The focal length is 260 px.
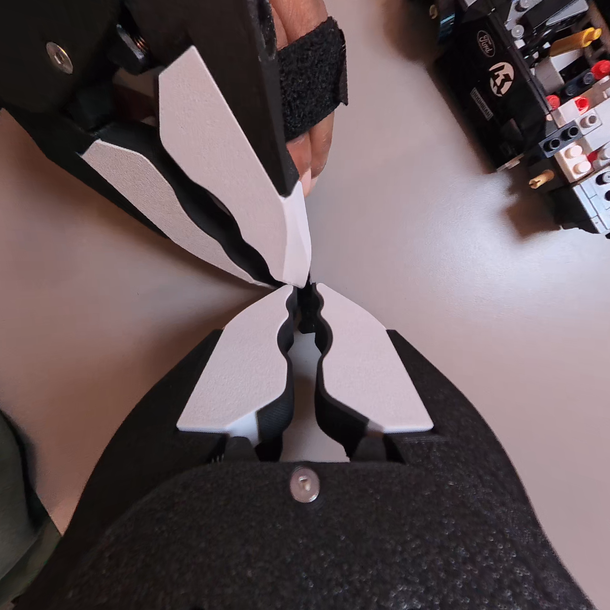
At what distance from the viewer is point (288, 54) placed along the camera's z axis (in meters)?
0.071

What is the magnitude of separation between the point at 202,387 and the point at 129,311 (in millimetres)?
128

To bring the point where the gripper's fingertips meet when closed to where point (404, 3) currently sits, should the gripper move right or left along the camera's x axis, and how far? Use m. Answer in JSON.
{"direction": "right", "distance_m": 0.052}

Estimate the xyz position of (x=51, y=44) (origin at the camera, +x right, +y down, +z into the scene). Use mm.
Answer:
(-61, -62, 62)

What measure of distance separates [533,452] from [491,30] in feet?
0.717

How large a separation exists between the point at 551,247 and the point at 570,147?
0.049 meters

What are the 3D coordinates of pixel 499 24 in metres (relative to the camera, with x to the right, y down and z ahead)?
(0.082, -0.117, 0.107)

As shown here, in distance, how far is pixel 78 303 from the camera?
170 millimetres

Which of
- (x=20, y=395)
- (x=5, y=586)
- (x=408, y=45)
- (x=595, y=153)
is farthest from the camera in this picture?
(x=5, y=586)

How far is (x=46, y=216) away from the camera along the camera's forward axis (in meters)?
0.165

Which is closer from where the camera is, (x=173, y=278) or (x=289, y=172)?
(x=289, y=172)

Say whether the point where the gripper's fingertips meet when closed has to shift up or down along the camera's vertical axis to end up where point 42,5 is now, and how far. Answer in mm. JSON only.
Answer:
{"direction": "up", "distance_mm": 57}

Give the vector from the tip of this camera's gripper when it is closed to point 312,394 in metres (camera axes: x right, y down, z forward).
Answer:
(0.005, 0.065, 0.018)

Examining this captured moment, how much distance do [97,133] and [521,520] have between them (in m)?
0.151

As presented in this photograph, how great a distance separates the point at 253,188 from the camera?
83mm

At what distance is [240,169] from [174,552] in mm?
90

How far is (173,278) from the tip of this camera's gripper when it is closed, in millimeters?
85

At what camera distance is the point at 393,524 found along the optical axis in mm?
44

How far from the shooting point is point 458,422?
0.065 m

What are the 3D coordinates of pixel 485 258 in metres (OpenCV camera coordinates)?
(0.102, -0.026, 0.144)

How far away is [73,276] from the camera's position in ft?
0.551

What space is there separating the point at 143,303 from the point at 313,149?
138 millimetres

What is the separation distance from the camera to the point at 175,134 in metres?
0.075

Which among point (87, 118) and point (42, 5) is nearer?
point (42, 5)

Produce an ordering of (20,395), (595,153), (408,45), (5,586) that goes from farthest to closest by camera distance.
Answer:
(5,586), (20,395), (408,45), (595,153)

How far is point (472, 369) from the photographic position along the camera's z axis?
152 mm
